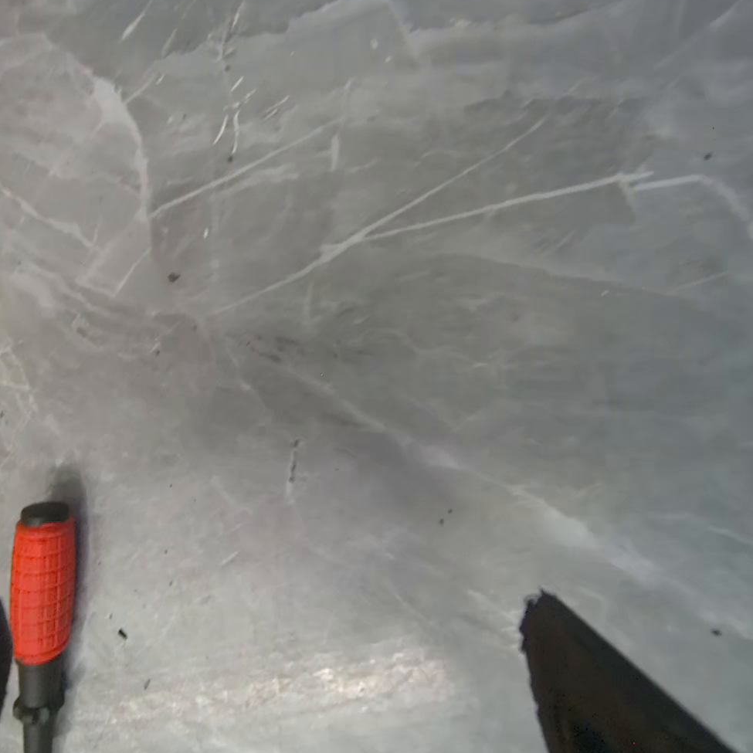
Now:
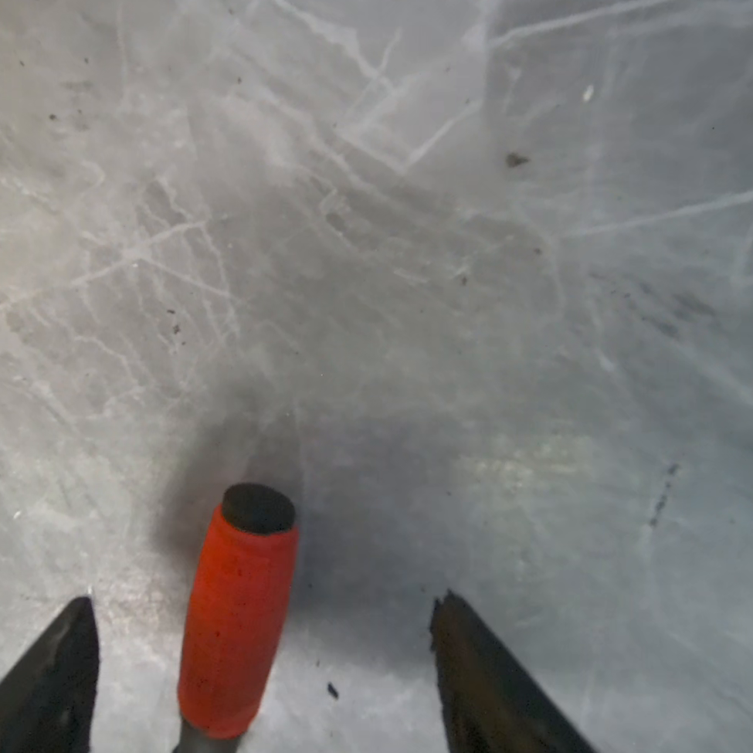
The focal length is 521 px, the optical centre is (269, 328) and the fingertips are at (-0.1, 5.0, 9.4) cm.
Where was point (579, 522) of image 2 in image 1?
[249, 488]
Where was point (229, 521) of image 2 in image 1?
[23, 523]
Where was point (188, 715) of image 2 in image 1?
[18, 657]
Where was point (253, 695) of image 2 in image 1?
[55, 634]
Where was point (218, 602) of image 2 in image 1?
[23, 576]
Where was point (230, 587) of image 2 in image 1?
[28, 565]
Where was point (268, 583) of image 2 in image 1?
[53, 558]
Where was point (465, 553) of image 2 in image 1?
[187, 522]
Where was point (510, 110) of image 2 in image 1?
[166, 251]
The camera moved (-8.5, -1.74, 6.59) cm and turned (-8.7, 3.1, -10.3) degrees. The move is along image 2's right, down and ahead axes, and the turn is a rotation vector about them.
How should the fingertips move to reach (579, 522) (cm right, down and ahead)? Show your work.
Same point in image 1: (249, 488)
Lens distortion: small
Without the rotation = (249, 488) rotated by (8.7, -3.1, 10.3) degrees = (201, 397)
Disparity in x = 201 - 579 = -378 px
Pixels from centre = 201 - 269 = -68 px
Depth = (focal length * move right - pixels from centre * move ahead) / disparity = (521 * (-8.5) - (-68) * 6.59) / (-378) = (-4428.5 - (-448.12)) / (-378) = -3980.38 / (-378) = 10.5 cm
Right of the camera: about 6.3 cm
Down from the camera: about 3.7 cm
Offset = (right, down, depth) - fingertips = (6.3, 3.7, 10.5) - (-0.1, 5.0, 9.4) = (6.4, -1.3, 1.1) cm
Would the fingertips close on that exact spot? no
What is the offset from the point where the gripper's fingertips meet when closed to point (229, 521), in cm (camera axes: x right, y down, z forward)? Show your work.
Same point in image 1: (23, 523)
Lens distortion: small
Without the rotation = (23, 523) rotated by (8.7, -3.1, 10.3) degrees = (-26, 393)
Disparity in x = -26 - 229 = -255 px
Pixels from centre = -26 - 269 = -295 px
Depth = (focal length * move right - pixels from centre * move ahead) / disparity = (521 * (-8.5) - (-295) * 6.59) / (-255) = (-4428.5 - (-1944.05)) / (-255) = -2484.45 / (-255) = 9.7 cm
Right of the camera: about -0.7 cm
Down from the camera: about 3.4 cm
Offset = (right, down, depth) - fingertips = (-0.7, 3.4, 9.7) - (-0.1, 5.0, 9.4) = (-0.6, -1.6, 0.3) cm
Would the fingertips close on that exact spot? maybe
